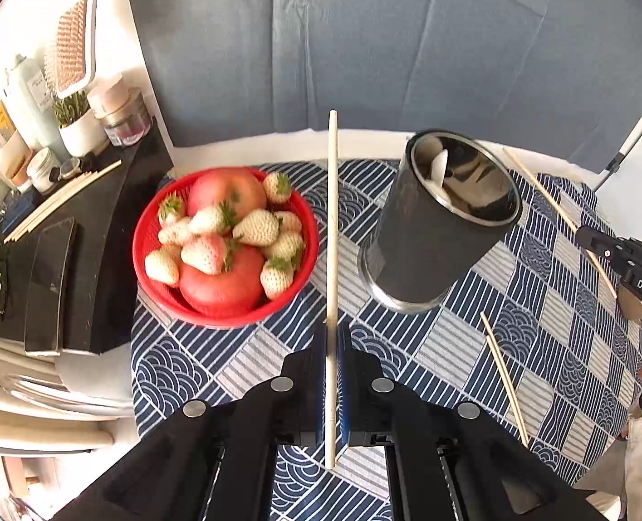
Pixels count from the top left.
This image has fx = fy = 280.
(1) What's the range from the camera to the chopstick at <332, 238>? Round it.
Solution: 13 cm.
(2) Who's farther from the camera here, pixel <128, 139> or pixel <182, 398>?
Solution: Pixel <128, 139>.
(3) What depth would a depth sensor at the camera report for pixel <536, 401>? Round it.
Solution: 25 cm.
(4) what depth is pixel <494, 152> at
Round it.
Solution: 46 cm.
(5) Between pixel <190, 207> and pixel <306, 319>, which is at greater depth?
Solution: Pixel <306, 319>.
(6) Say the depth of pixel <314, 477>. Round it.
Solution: 21 cm.
